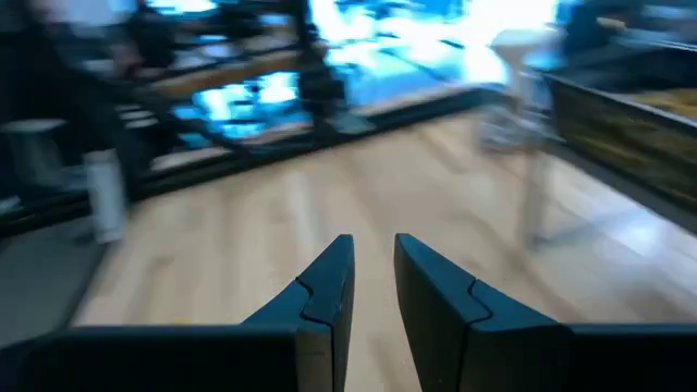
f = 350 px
What's the distance to the point at (265,71) from the camera position? Roughly is fine. Say it as you would aloud.
One thousand five hundred twenty-eight millimetres

how far the point at (265,71) from the point at (352,332)
Roughly is fine. Say it as you would aloud.
One thousand four hundred nine millimetres

depth of the point at (566,141)
Roughly is fine. Say it as you would aloud.
Two hundred seventy-four millimetres

Tell me the distance from the viewpoint to the point at (307,126). Roughly is fine. Say it as you would aloud.
Six hundred seventy-nine millimetres

Is the point at (50,376) nearer to the point the photo was taken from than the point at (159,83)? (Y/N)
Y

distance camera the point at (352,332)
Roughly is fine. Say it as you would aloud.
Three hundred thirty-three millimetres

How far is the point at (46,329) from me, looking through this camera? Roughly is fine. Say it as you would aloud.
Four hundred nine millimetres

